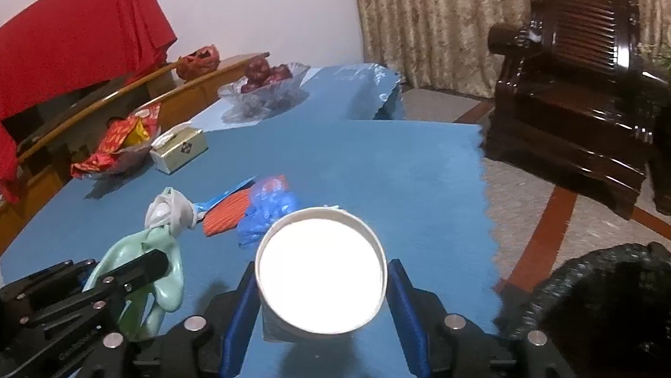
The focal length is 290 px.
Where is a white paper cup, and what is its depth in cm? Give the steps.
Position in the image: (322, 271)
Opposite edges: (256, 280), (387, 264)
Apparent size = sqrt((387 - 256)^2 + (280 - 264)^2) = 132 px
Physical size: about 5.2 cm
Depth = focal length * physical size / apparent size = 290 * 5.2 / 132 = 11.4 cm
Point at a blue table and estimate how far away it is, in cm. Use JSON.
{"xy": [419, 172], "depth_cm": 40.3}
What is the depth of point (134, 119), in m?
0.661
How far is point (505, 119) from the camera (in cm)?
108.3
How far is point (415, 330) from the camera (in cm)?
7.4
